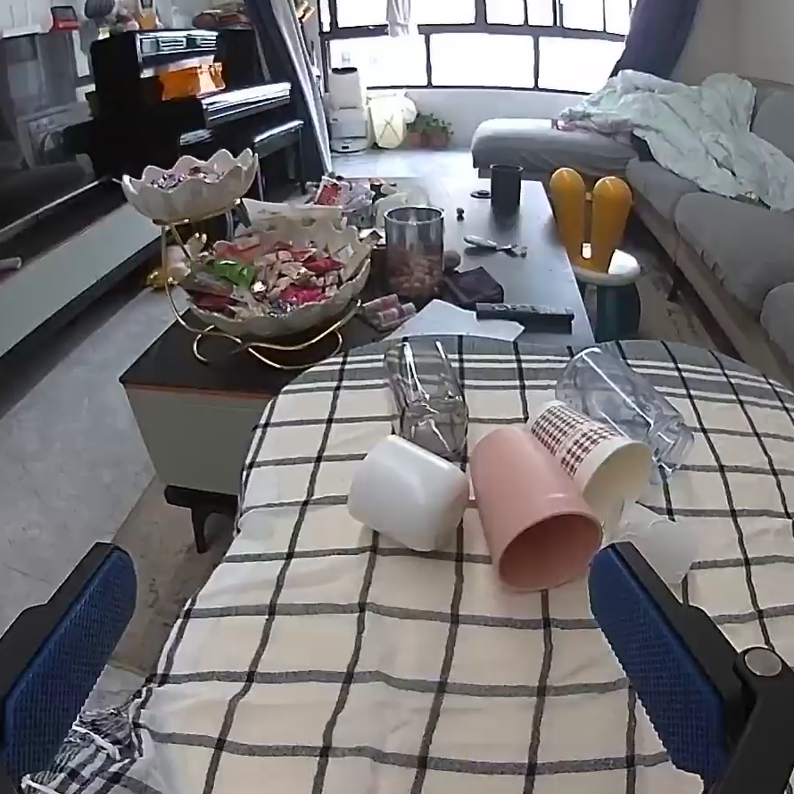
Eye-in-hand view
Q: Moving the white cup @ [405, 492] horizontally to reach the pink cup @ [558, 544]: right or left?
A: Right.
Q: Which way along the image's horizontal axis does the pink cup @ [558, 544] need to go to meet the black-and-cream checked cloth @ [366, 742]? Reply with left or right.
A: Left.
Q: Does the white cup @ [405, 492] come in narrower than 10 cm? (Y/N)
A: Y.
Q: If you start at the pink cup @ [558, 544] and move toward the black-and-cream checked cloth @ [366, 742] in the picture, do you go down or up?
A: Down.
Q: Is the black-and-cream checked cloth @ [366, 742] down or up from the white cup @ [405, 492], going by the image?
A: Down.
